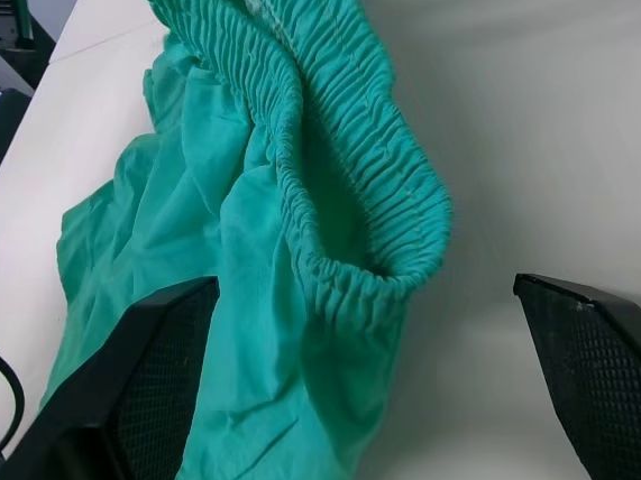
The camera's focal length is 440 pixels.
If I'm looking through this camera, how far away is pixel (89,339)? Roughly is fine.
The estimated depth of pixel (89,339) from the camera is 9 in.
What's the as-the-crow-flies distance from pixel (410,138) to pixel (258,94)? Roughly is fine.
Pixel (410,138) and pixel (258,94) are 3 in apart.
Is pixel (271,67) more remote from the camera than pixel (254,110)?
No
